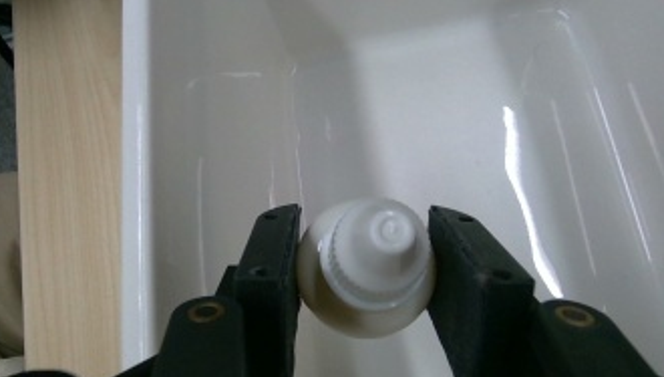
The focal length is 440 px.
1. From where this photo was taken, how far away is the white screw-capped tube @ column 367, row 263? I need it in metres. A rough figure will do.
0.08
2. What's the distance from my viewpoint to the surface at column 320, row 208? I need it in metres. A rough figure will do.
0.22
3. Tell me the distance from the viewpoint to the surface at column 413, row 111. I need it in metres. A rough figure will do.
0.23
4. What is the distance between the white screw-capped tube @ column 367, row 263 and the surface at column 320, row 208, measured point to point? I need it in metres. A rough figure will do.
0.14
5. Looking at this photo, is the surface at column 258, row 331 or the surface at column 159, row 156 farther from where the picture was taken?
surface at column 159, row 156
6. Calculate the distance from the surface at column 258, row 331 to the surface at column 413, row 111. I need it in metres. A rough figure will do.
0.18
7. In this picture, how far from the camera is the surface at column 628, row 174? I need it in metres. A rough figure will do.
0.20
